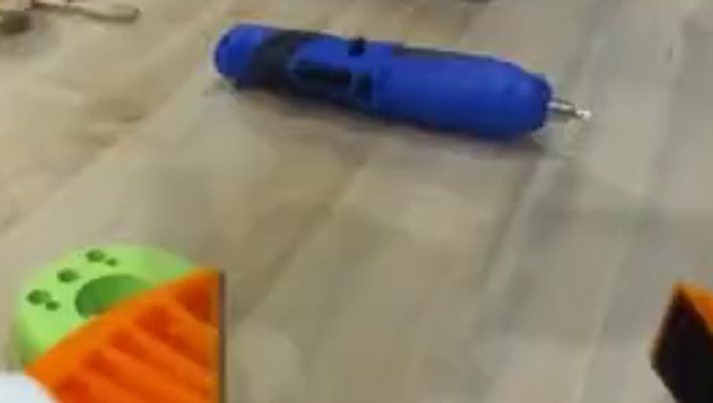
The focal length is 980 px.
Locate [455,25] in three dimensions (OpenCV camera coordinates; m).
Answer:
(0.070, -0.129, 0.758)

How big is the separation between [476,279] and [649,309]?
0.080 metres

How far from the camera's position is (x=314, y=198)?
534mm

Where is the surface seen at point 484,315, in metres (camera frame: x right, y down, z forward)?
(0.058, 0.053, 0.465)

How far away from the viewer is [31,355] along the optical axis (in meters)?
0.385

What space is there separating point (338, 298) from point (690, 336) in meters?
0.289

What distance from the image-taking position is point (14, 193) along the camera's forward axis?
1.667 ft

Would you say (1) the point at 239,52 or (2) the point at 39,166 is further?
(1) the point at 239,52

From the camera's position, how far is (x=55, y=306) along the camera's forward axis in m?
0.405

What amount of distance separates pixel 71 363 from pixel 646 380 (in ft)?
1.093

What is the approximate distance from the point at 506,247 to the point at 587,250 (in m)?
0.041

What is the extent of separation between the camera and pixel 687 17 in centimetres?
81.2

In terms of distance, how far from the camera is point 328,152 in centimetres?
57.8

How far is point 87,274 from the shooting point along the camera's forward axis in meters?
0.423

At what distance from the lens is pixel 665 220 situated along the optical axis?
1.812 ft

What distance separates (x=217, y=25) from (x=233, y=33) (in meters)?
0.104

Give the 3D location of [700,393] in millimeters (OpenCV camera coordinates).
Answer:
(60, 34, 182)

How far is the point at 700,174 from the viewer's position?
60.0 cm

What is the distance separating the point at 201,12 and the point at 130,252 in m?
0.340

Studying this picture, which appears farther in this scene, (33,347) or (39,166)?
(39,166)

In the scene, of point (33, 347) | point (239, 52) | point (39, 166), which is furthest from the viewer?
point (239, 52)

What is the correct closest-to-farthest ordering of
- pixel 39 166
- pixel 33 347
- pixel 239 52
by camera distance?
1. pixel 33 347
2. pixel 39 166
3. pixel 239 52
